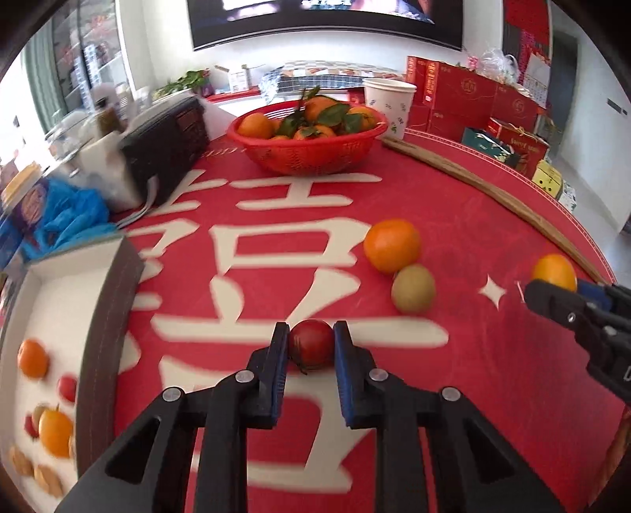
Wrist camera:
Comparing pixel (164,356) with pixel (197,291), the nearer to the camera is pixel (164,356).
Of pixel (374,244) and pixel (320,388), the camera is closer to pixel (320,388).
The depth of pixel (325,415) is 0.102 m.
The distance between the lens and pixel (106,284) is 0.116 m.
